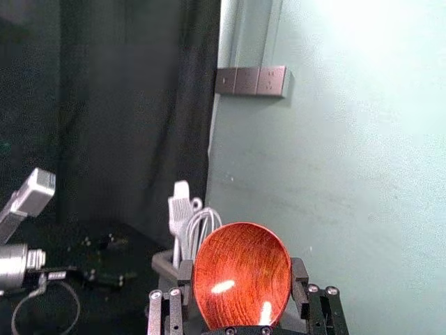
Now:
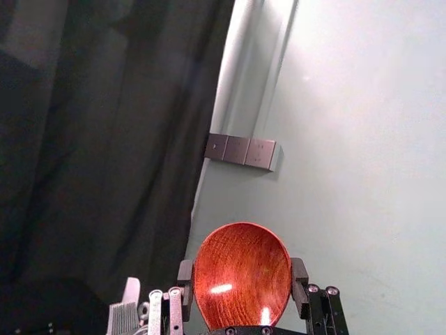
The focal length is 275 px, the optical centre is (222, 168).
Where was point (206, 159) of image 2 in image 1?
[217, 95]
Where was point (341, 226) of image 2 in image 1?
[356, 140]
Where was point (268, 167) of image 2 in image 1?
[280, 93]
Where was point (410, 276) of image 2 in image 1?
[422, 176]
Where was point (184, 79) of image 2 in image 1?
[185, 12]
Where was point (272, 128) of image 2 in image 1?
[280, 53]
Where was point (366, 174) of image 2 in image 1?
[378, 87]
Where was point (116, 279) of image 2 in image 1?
[147, 217]
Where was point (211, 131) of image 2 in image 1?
[219, 66]
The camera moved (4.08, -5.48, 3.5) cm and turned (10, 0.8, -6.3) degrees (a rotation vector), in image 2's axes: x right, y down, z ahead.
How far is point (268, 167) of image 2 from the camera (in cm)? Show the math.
In image 1: (280, 93)
Lens distortion: small
Without the rotation = (280, 93) rotated by (-10, -0.8, 6.3) degrees = (279, 149)
Shift in y = 149 − 167 = -18 px
Pixels from centre = 149 − 168 = -19 px
Depth = (focal length × move down − pixels from centre × move ahead) / shift = (275 × (-5.48) − (-19) × 3.5) / (-18) = (-1507 − (-66.5)) / (-18) = -1440.5 / (-18) = 80.0 cm
